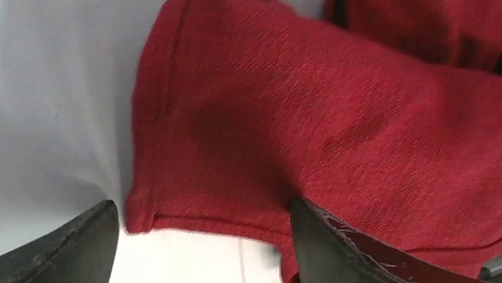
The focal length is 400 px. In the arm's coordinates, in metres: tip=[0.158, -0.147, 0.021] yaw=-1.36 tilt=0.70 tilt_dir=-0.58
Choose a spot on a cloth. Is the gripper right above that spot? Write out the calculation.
Cloth: pixel (286, 110)
Spot straight below the gripper: (196, 205)
Error right in the image: about 0.027 m
Error up in the image: about 0.036 m
Image right, in the arm's axes = (cos(yaw), sin(yaw)) = (cos(-1.36), sin(-1.36)) = (0.209, -0.978)
Image up, in the arm's axes = (-sin(yaw), cos(yaw)) = (0.978, 0.209)
Move = error right * image right + error up * image up = 0.027 * (0.209, -0.978) + 0.036 * (0.978, 0.209) = (0.041, -0.019) m
Target = tip + move = (0.158, -0.147) + (0.041, -0.019) = (0.199, -0.166) m
Length of the move = sqrt(0.041^2 + (-0.019)^2) = 0.045 m
Lined up (within 0.02 m)? 0.045 >= 0.02, so no
